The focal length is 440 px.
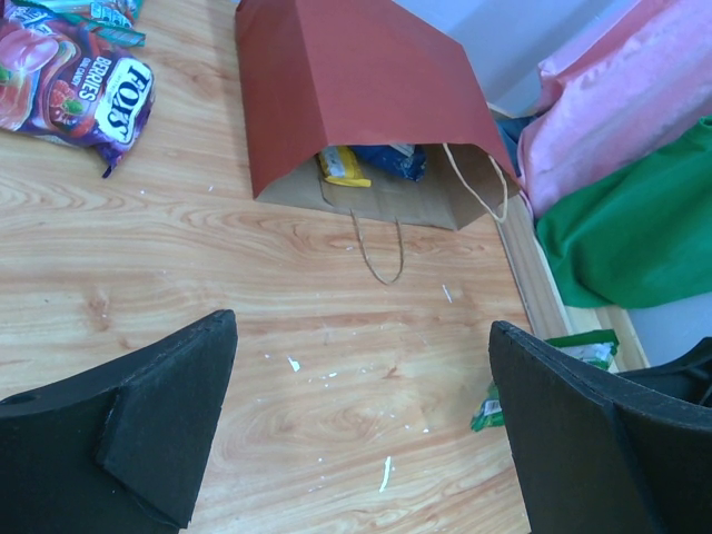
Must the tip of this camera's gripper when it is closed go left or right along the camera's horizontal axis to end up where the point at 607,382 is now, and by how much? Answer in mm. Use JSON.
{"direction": "right", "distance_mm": 53}

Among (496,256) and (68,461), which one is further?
(496,256)

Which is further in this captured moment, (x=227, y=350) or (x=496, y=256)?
(x=496, y=256)

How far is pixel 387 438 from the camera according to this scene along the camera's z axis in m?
0.43

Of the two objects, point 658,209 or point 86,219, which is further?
point 658,209

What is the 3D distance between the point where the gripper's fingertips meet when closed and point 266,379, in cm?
26.1

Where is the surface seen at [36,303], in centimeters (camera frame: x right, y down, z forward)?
(-23.2, 2.3, 30.5)

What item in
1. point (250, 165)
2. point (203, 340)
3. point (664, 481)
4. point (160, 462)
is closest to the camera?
point (664, 481)

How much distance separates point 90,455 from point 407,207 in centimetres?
55.3

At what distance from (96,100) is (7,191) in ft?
0.32

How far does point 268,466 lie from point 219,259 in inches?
7.34

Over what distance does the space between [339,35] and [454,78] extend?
0.17 metres

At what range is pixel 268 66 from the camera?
0.46 meters

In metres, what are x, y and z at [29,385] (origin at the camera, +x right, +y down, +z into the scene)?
(-0.221, 0.076, 0.285)

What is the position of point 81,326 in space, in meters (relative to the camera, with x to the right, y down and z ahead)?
(-0.207, 0.041, 0.316)

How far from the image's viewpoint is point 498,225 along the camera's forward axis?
0.72 meters

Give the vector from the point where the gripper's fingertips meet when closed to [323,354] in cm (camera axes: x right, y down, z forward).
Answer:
(-3.8, 6.3, 27.9)

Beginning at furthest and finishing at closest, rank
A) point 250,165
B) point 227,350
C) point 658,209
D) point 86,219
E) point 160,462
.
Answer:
point 658,209 → point 250,165 → point 86,219 → point 227,350 → point 160,462

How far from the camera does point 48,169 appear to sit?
1.133 ft

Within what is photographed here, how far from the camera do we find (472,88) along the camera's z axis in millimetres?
579

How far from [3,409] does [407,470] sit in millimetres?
421

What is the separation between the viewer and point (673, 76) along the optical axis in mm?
555

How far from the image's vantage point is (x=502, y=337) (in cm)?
13.5

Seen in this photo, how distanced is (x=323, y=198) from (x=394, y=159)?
0.11 metres

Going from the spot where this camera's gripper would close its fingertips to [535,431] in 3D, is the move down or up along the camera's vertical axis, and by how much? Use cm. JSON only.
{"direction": "down", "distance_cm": 2.2}

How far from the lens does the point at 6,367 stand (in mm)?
281

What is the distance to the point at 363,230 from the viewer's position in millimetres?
533
